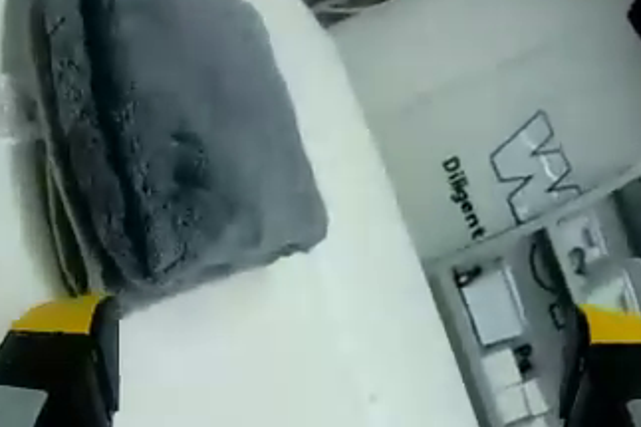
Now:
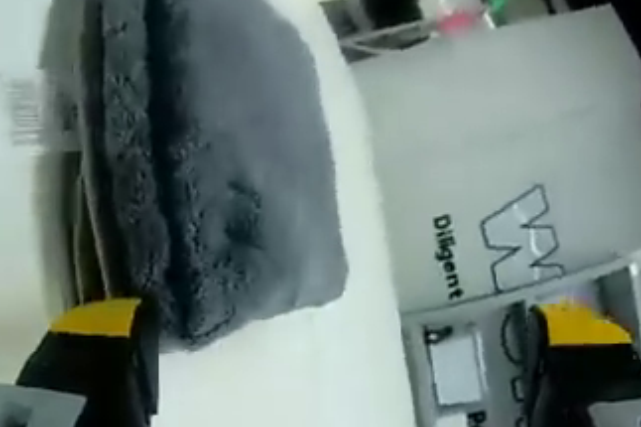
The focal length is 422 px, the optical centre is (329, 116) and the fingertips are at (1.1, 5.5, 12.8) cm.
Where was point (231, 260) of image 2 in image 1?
[179, 200]
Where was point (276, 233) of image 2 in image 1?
[227, 174]
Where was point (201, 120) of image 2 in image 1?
[136, 82]
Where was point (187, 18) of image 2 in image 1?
[114, 1]
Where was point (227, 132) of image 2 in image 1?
[165, 91]
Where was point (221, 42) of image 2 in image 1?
[149, 15]
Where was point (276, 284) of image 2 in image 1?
[230, 220]
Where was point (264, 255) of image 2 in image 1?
[212, 192]
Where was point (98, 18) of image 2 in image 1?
[41, 20]
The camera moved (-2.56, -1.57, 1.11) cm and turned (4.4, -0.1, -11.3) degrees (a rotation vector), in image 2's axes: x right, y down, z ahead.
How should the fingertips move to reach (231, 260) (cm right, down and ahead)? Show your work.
In image 1: (179, 200)
Lens distortion: small
With the camera's turn undone = (179, 200) rotated by (-4.4, 0.1, 11.3) degrees = (161, 202)
Parallax in x = 161 − 231 = -70 px
Pixels from centre = 161 − 329 = -168 px
Depth = (focal length × move right − pixels from centre × move ahead) / parallax = (422 × (-2.56) − (-168) × 1.11) / (-70) = (-1080.32 − (-186.48)) / (-70) = -893.84 / (-70) = 12.8 cm
Right of the camera ≈ -3.1 cm
Down from the camera ≈ 4.6 cm
Offset = (right, down, depth) − fingertips = (-3.1, 4.6, 12.8) − (1.1, 5.5, 12.8) = (-4.2, -0.9, 0.0) cm
Would closing now pinch that exact spot? maybe
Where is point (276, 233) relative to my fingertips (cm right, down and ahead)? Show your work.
In image 1: (227, 174)
Lens distortion: small
With the camera's turn undone = (227, 174) rotated by (-4.4, 0.1, 11.3) degrees = (214, 186)
Parallax in x = 214 − 276 = -62 px
Pixels from centre = 214 − 329 = -115 px
Depth = (focal length × move right − pixels from centre × move ahead) / parallax = (422 × (-2.56) − (-115) × 1.11) / (-62) = (-1080.32 − (-127.65)) / (-62) = -952.67 / (-62) = 15.4 cm
Right of the camera = (x − centre x) × depth / focal length = (276 − 329) × 15.4 / 422 = -1.9 cm
Down from the camera = (y − centre y) × depth / focal length = (233 − 116) × 15.4 / 422 = 4.3 cm
Offset = (right, down, depth) − fingertips = (-1.9, 4.3, 15.4) − (1.1, 5.5, 12.8) = (-3.0, -1.2, 2.6) cm
Would closing now pinch that exact spot? no
